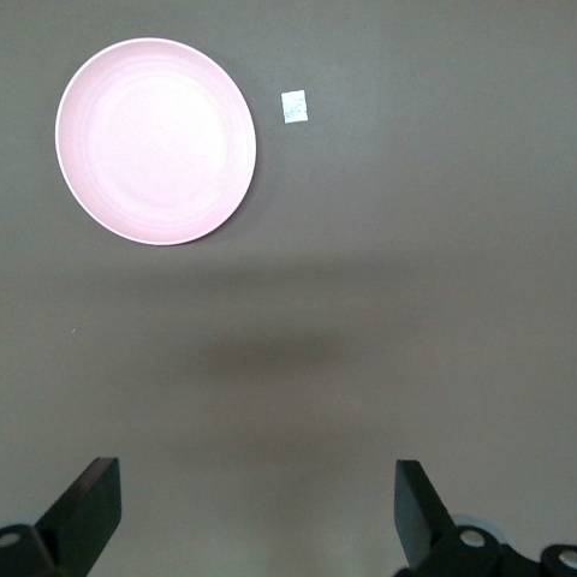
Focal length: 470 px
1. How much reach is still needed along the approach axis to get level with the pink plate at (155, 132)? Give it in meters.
0.334
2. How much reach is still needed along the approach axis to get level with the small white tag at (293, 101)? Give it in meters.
0.340
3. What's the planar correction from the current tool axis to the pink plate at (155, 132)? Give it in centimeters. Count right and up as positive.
(-12.8, 20.0)
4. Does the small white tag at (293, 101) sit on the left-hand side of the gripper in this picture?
no
